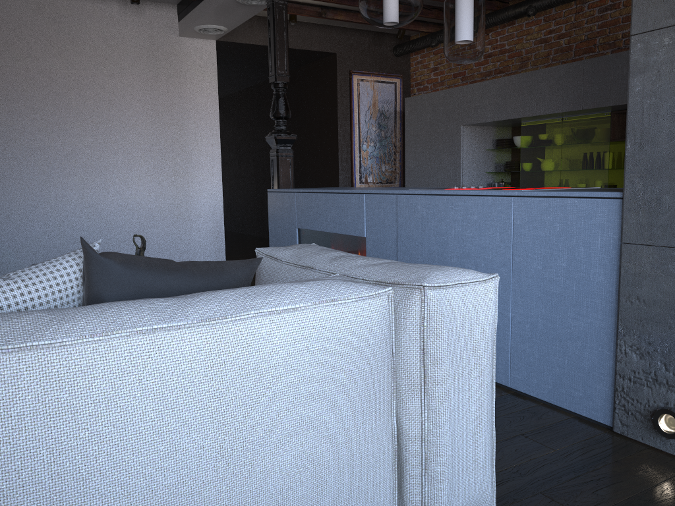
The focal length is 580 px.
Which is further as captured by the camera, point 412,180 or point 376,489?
point 412,180

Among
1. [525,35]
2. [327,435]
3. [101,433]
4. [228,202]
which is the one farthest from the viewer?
[228,202]

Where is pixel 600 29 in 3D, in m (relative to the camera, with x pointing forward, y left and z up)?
(5.25, -2.36, 2.04)

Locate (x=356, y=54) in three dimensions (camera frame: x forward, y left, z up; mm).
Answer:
(7186, -239, 2490)

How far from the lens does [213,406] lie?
113 cm

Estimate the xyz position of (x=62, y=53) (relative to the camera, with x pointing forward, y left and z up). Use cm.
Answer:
(556, 261, 194)

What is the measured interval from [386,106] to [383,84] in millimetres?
269

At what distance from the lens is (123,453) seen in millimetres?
1047

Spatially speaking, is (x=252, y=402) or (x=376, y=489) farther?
(x=376, y=489)

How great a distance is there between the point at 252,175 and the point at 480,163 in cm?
459

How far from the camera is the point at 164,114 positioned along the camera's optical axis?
610 centimetres

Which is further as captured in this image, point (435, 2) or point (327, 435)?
point (435, 2)

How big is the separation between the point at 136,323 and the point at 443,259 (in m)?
1.89

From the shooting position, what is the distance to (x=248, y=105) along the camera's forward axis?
9509 millimetres

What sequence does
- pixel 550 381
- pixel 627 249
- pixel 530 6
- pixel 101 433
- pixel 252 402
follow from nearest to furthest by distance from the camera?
1. pixel 101 433
2. pixel 252 402
3. pixel 627 249
4. pixel 550 381
5. pixel 530 6

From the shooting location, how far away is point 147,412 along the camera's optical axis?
1.07m

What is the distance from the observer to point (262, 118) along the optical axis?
9096 millimetres

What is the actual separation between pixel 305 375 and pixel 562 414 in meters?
1.39

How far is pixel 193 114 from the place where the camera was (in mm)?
6250

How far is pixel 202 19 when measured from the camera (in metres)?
5.47

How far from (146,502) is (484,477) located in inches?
34.7

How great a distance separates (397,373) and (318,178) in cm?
640

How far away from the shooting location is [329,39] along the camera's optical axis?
22.9 feet
